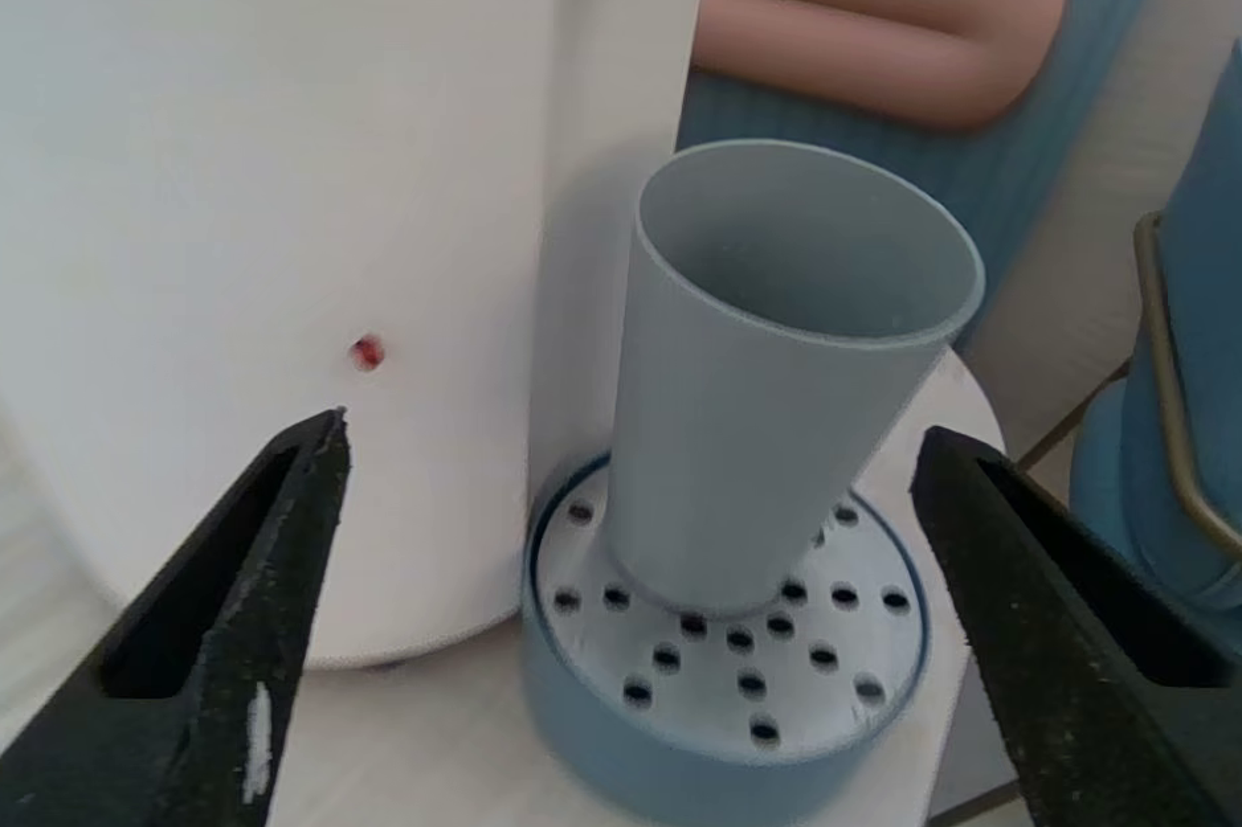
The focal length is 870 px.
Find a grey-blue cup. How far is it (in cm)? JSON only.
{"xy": [803, 294], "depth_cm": 23.8}
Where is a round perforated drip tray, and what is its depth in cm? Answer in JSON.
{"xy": [715, 713], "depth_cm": 23.8}
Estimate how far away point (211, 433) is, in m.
0.213
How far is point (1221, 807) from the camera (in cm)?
6.9
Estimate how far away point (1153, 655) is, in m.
0.091
